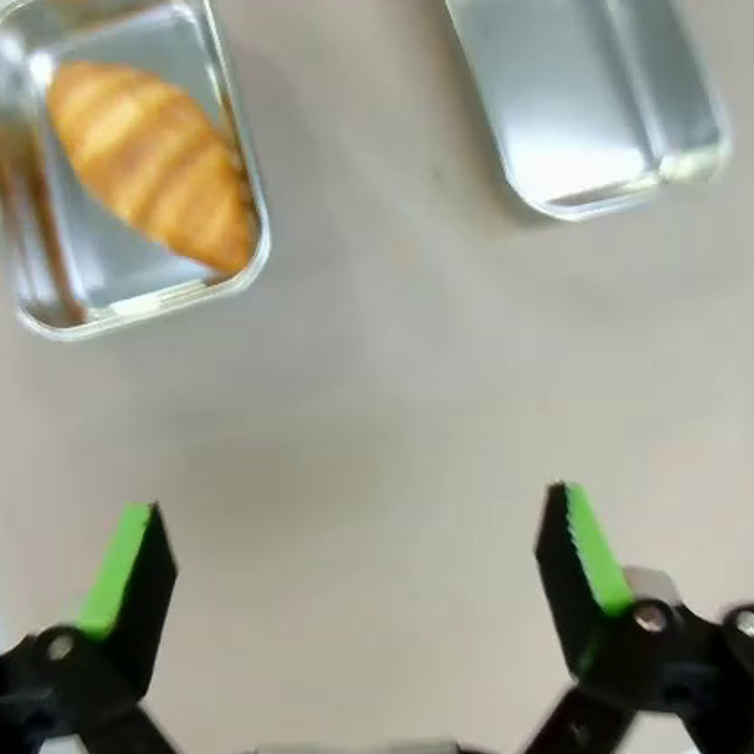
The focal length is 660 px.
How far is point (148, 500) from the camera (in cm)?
35.2
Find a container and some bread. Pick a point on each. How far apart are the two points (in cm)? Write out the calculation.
Container: pixel (103, 235), depth ≈ 34.5 cm
Bread: pixel (152, 165), depth ≈ 29.9 cm
Gap in the image plane ≈ 4.6 cm
Depth gap = 34.5 - 29.9 = 4.6 cm
Straight-line distance = √(gap in the image plane² + depth gap²) = √(4.6² + 4.6²) = 6.5 cm
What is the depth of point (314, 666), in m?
0.353
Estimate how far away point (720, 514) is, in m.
0.339
